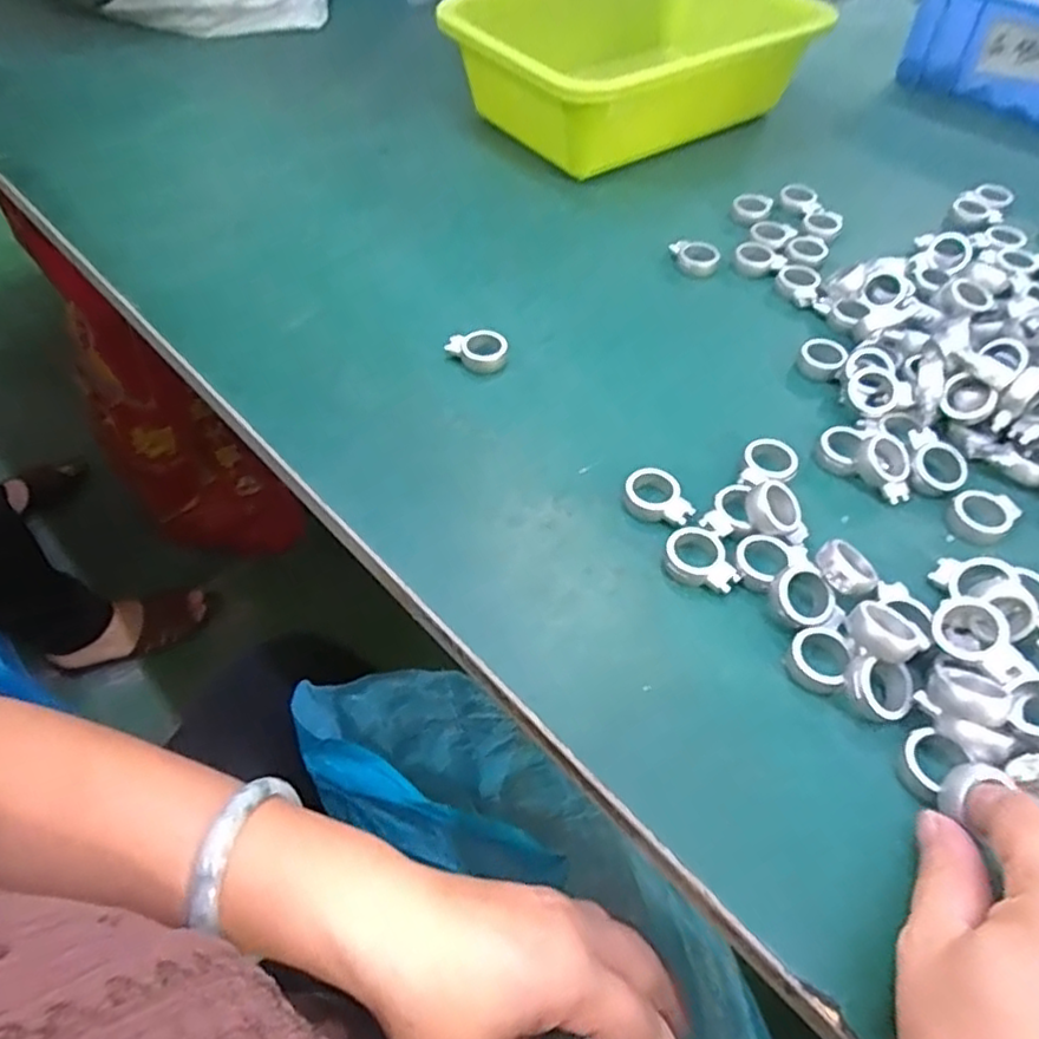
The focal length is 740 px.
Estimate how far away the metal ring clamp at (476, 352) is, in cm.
41.4
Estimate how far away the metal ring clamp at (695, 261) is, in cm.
47.7
